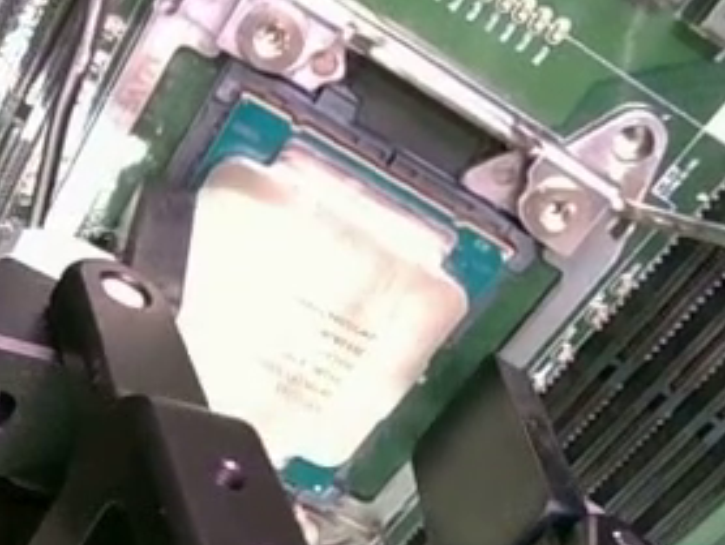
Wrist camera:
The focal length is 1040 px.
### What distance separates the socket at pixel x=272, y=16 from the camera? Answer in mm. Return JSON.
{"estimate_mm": 138}

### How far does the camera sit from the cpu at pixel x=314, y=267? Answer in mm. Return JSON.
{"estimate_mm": 151}

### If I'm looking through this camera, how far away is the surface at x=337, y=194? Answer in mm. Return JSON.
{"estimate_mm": 147}

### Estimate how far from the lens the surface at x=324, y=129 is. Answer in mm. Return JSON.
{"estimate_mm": 146}

